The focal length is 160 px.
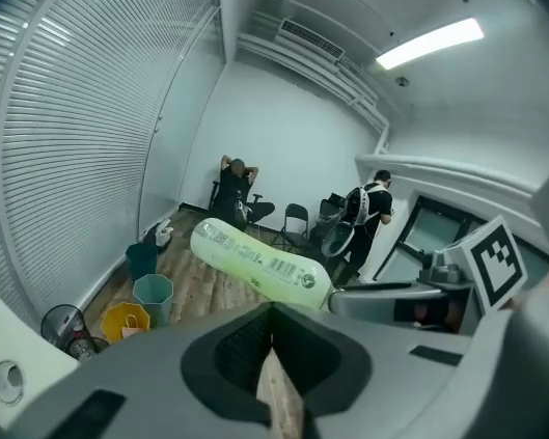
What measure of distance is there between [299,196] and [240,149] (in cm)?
125.4

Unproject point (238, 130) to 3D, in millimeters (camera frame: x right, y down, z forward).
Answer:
(-543, -1357, 2163)

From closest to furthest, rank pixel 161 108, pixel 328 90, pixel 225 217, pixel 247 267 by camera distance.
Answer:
pixel 247 267 < pixel 161 108 < pixel 225 217 < pixel 328 90

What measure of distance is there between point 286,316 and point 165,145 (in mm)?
1744

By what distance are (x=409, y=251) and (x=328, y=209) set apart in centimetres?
152.0

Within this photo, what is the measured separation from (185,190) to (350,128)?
10.058 feet

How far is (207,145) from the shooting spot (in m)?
2.13

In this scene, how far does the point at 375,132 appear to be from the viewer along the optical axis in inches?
102.71

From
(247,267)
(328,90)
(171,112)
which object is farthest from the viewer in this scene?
(328,90)

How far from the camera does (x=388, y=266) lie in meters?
2.27

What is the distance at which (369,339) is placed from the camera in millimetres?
48

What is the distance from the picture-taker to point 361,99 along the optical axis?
1943 millimetres

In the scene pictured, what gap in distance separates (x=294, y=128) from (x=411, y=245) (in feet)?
8.85

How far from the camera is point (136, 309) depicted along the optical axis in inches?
21.16

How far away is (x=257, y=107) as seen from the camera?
2108 millimetres

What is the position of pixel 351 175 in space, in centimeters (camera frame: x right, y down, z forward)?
(147.8, -85.4, 279.9)

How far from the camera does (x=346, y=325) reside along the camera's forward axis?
0.209ft

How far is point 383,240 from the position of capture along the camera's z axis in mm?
2351

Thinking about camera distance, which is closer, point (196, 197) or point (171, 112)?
point (171, 112)

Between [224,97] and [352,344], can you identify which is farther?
[224,97]

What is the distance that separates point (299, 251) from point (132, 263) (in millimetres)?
2164

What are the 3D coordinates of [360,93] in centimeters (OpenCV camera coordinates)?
(134.8, -199.5, 191.6)

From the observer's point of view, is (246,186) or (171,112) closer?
(171,112)
